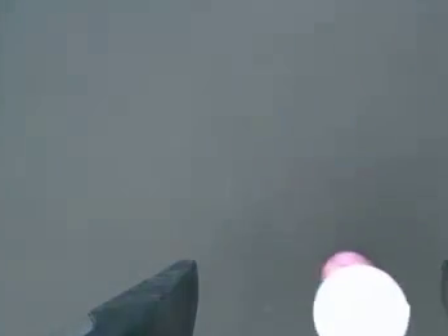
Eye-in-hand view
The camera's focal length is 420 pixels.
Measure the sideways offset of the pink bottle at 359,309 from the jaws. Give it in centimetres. 1.4 to the right
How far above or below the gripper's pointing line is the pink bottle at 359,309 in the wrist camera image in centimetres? 1.2 down
